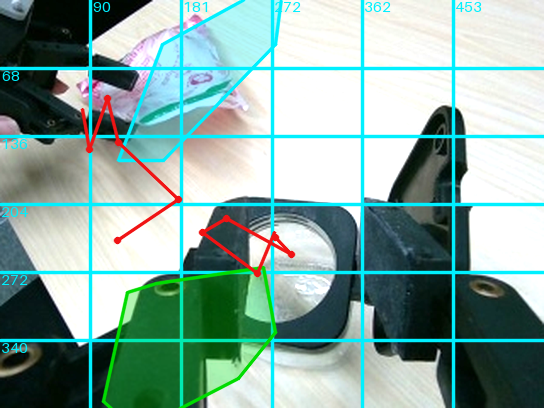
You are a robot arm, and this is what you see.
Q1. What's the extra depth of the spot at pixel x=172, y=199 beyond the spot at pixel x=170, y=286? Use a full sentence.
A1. Subtracting the depth of the spot at pixel x=170, y=286 from that of the spot at pixel x=172, y=199 gives 250 mm.

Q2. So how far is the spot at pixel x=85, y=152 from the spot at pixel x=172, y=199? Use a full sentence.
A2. The distance of the spot at pixel x=85, y=152 from the spot at pixel x=172, y=199 is about 127 mm.

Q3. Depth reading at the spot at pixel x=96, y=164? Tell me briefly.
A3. The depth of the spot at pixel x=96, y=164 is 363 mm.

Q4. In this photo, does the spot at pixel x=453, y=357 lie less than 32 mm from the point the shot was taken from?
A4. no

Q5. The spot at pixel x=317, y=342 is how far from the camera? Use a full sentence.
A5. From where the picture was taken, the spot at pixel x=317, y=342 is about 158 mm away.

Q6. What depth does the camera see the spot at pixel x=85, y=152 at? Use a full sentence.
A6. The camera is separated from the spot at pixel x=85, y=152 by 376 mm.

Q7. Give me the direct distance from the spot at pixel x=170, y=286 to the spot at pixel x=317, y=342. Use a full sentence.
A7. The vector from the spot at pixel x=170, y=286 to the spot at pixel x=317, y=342 has a length of 104 mm.

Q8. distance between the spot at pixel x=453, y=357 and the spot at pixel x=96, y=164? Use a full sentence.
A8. The spot at pixel x=453, y=357 and the spot at pixel x=96, y=164 sit about 367 mm from each other.

